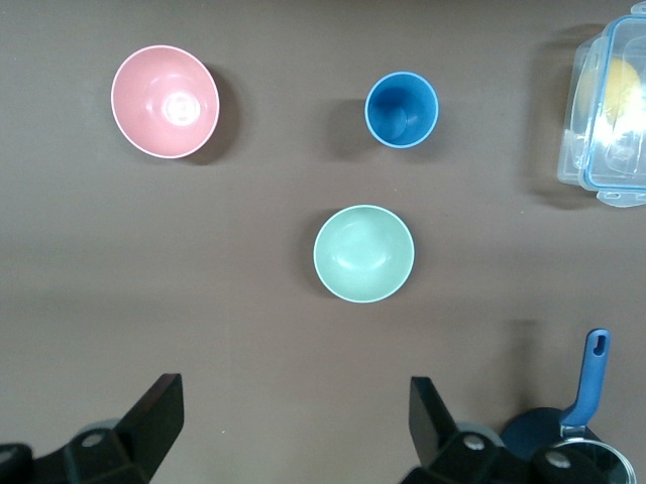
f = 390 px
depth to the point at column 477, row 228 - 22.6 inches.
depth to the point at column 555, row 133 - 21.5 inches.
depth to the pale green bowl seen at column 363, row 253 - 22.6 inches.
